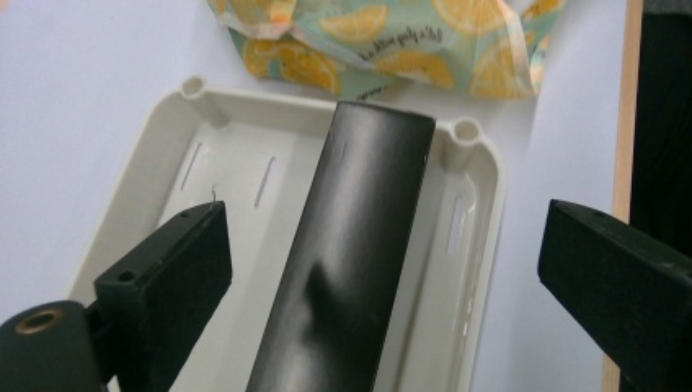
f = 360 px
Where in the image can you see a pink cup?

Not in this picture

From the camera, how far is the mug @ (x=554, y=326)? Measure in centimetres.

Not visible

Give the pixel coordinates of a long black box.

(x=351, y=252)

